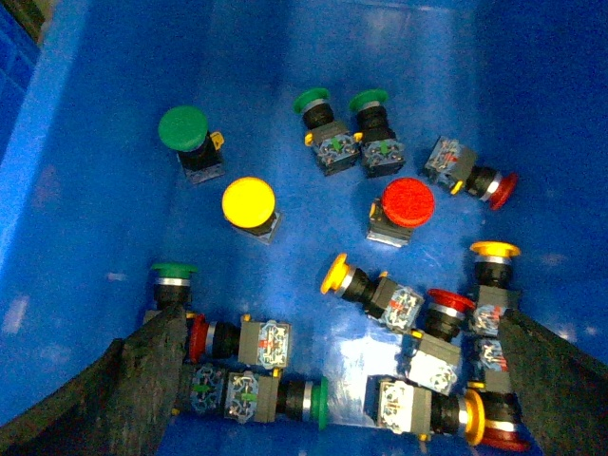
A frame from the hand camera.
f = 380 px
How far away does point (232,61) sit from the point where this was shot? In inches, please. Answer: 15.6 in.
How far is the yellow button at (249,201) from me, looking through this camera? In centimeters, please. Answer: 27.2 cm.
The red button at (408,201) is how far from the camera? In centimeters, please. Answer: 27.5 cm.
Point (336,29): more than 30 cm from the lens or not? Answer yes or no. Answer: Yes.
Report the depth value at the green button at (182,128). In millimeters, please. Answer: 285 mm.
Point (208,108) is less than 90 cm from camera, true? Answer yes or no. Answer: Yes.
